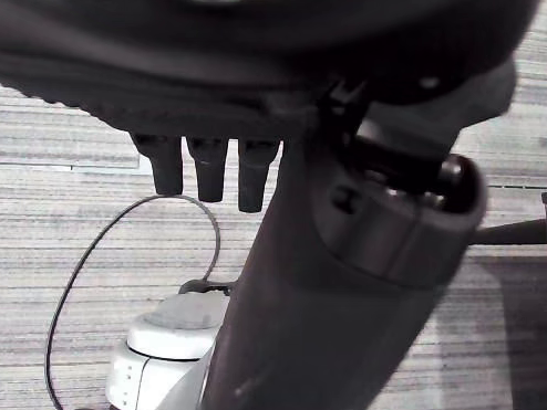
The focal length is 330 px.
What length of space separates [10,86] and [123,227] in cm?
60.4

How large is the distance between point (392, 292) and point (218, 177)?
91 mm

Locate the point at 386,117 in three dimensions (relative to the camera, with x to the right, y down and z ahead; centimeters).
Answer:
(2.1, -1.6, 6.3)

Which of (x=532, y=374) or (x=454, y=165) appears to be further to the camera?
(x=532, y=374)

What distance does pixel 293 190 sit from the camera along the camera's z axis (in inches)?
3.05

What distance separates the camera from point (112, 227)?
60.9 cm

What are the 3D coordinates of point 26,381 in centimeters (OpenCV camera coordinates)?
(-42.4, 30.3, 54.2)

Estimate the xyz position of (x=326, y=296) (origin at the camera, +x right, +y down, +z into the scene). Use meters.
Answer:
(0.012, 0.021, 0.077)

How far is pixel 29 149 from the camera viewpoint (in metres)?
0.604

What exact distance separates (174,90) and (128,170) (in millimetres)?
634

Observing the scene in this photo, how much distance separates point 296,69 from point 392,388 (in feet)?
2.321

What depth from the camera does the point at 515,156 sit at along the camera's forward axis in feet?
2.540

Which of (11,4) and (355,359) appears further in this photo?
(355,359)

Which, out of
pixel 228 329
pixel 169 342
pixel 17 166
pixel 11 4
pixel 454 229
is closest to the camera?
pixel 11 4

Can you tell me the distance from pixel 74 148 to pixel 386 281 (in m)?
0.693

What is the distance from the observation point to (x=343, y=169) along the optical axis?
0.068 metres

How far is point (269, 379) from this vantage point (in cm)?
9.4

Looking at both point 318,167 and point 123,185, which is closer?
point 318,167

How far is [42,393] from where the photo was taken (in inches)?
21.43

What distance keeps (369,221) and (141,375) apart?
0.243 m

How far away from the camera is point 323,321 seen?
80 mm

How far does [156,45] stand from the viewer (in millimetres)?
48

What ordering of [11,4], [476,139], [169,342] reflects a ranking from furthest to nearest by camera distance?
[476,139] > [169,342] > [11,4]
